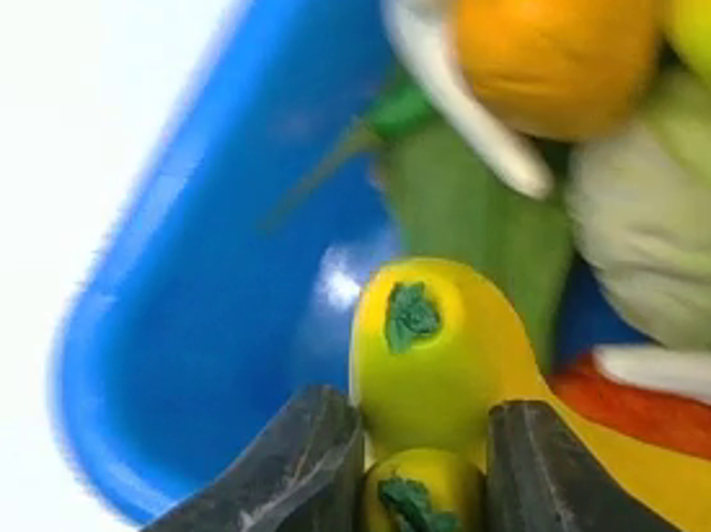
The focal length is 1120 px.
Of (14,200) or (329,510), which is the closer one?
(329,510)

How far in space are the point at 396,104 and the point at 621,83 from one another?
0.290 ft

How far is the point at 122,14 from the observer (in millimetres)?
440

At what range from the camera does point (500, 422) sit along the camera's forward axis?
123mm

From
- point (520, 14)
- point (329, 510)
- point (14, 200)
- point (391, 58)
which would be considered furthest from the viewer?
point (14, 200)

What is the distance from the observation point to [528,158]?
0.33 meters

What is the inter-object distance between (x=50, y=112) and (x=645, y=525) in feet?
1.25

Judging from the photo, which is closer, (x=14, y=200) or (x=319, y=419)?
(x=319, y=419)

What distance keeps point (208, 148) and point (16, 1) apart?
0.603 feet

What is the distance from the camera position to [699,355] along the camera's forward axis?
13.38 inches

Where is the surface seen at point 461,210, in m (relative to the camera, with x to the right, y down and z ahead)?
(0.034, -0.017, 0.348)

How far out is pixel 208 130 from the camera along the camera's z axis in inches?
11.87

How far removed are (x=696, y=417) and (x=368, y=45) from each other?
0.15 m

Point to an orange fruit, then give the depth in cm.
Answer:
(554, 14), 26.0 cm

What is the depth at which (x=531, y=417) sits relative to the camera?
0.12 m

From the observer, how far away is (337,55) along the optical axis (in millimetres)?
334

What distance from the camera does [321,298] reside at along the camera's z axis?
410mm

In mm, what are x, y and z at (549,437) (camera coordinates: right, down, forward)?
(20, 18, 116)
